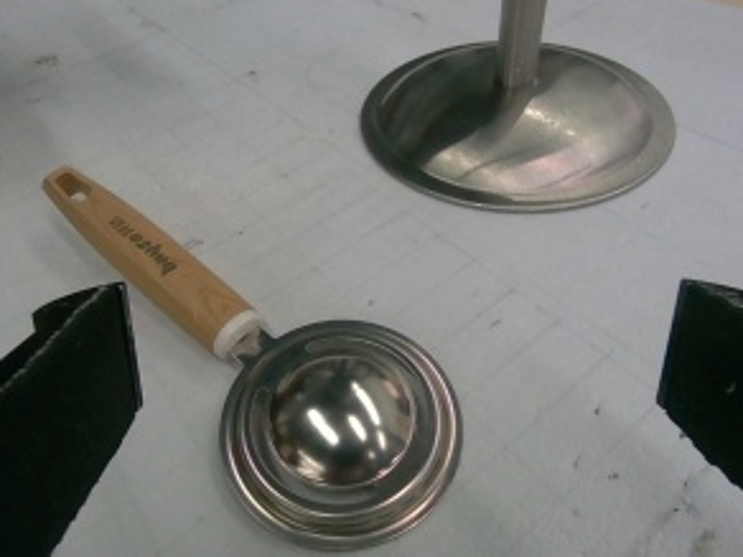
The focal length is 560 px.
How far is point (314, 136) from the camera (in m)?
0.278
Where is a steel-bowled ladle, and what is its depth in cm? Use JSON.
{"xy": [339, 436], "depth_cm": 16.1}
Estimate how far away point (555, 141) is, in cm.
24.7
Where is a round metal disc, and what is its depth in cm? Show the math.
Position in the image: (550, 148)
Opposite edges: (362, 127), (673, 127)
Apparent size = 673 - 362 = 311 px
Real size ≈ 14.2 cm
Distance from the camera = focal length × real size / apparent size = 560 × 14.2 / 311 = 25.6 cm
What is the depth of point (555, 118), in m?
0.256
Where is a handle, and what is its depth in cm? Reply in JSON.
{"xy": [217, 316], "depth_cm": 18.2}
